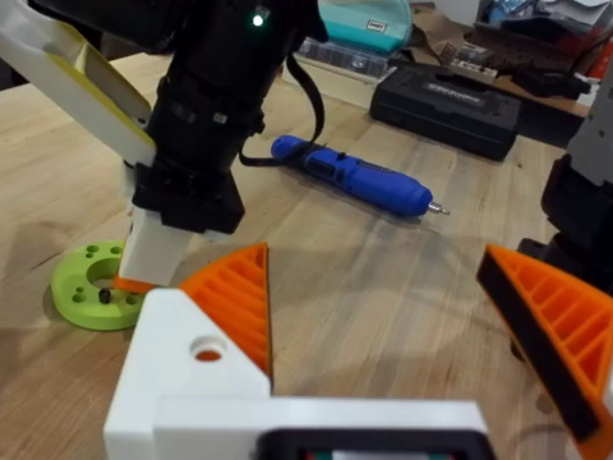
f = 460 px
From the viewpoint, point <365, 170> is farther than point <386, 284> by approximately 11 cm.
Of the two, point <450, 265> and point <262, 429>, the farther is point <450, 265>.
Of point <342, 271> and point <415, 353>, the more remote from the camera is point <342, 271>.
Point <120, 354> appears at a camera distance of 32 cm.
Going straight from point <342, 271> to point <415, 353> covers 11 cm.
